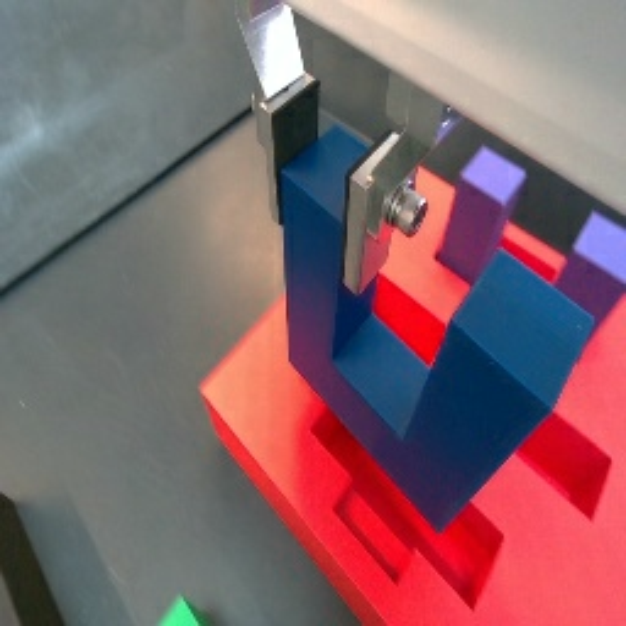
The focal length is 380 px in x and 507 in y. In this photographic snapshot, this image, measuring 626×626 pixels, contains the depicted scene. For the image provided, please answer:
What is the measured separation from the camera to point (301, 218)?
0.143m

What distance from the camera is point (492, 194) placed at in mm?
228

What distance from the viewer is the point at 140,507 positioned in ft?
0.835

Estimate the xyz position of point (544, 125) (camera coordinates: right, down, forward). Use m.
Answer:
(0.040, -0.023, 0.063)

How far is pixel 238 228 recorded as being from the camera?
375mm

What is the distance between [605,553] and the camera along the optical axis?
0.611 ft

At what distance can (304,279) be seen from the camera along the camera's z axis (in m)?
0.163

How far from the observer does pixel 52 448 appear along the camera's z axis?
27.5cm

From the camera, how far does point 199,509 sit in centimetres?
25.3

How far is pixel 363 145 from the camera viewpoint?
0.483 ft

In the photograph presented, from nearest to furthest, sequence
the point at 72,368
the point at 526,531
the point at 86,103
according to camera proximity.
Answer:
the point at 526,531, the point at 72,368, the point at 86,103

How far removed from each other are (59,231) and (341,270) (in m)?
0.333

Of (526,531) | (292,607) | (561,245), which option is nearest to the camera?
(526,531)

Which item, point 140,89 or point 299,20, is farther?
point 299,20

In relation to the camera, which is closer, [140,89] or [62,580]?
[62,580]

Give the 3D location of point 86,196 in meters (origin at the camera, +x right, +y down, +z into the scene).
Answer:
(-0.216, -0.085, 0.373)

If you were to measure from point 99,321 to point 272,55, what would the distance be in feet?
0.892

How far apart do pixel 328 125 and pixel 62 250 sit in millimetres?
302

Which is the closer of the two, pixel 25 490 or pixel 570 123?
pixel 570 123

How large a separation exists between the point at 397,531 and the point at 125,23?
0.444 meters

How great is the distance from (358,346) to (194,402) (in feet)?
0.514

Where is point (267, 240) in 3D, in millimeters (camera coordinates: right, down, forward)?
(-37, -52, 367)

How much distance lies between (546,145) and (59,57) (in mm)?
445
